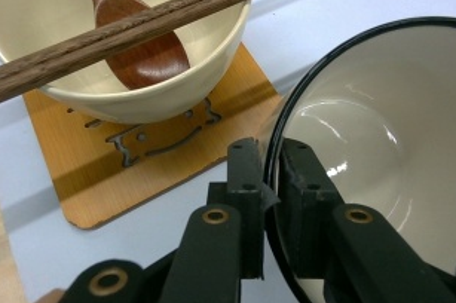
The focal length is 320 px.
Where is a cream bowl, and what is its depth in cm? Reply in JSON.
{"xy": [37, 3], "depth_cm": 16.9}
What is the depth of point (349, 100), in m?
0.169
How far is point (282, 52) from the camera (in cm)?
21.8
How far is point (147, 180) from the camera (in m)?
0.180
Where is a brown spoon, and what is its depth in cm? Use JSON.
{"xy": [152, 63], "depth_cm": 17.1}
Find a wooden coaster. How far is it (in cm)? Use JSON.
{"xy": [115, 162], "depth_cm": 18.4}
